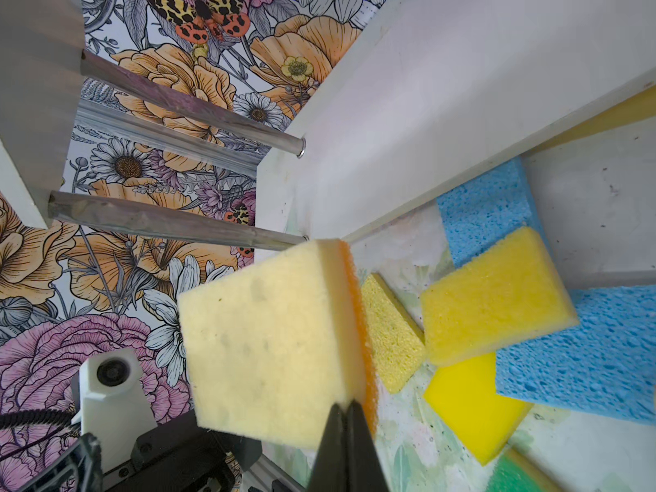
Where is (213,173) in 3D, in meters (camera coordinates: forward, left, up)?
(0.824, 0.325, 0.192)

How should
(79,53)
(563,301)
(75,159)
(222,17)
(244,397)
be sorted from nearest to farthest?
(244,397) → (563,301) → (79,53) → (222,17) → (75,159)

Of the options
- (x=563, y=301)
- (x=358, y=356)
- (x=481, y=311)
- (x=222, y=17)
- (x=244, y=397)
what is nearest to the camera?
(x=358, y=356)

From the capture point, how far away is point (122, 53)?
0.549 m

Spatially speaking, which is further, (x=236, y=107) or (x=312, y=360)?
(x=236, y=107)

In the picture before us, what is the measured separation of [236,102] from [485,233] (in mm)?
637

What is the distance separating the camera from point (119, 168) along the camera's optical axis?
0.679 m

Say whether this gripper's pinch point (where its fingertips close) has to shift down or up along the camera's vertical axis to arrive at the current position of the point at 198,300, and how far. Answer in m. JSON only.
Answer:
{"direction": "up", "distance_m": 0.027}

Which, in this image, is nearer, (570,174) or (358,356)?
(358,356)

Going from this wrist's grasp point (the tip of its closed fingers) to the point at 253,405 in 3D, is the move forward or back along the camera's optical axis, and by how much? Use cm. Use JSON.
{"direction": "forward", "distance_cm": 2.7}

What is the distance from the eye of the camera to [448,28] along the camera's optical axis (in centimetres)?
24.7

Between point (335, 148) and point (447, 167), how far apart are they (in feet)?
0.595

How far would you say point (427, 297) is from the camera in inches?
10.41

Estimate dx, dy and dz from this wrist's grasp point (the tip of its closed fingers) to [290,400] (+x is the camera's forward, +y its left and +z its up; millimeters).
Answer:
(11, 21, 0)

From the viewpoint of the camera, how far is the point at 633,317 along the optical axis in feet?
0.513

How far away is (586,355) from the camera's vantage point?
0.165 m

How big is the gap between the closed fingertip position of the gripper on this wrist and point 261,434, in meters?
0.047

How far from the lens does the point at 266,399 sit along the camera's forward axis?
0.373ft

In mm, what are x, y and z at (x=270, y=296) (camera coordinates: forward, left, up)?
(112, 23, -19)

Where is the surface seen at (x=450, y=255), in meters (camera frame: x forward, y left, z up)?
(0.288, -0.133, -0.010)

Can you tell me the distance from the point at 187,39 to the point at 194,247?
1.391 feet

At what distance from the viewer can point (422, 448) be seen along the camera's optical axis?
287 mm

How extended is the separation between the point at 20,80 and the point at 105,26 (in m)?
0.437

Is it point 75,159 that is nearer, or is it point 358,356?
point 358,356

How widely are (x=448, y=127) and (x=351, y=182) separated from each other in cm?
13.1

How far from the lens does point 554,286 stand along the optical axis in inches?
6.62

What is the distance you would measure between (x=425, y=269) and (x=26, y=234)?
29.05 inches
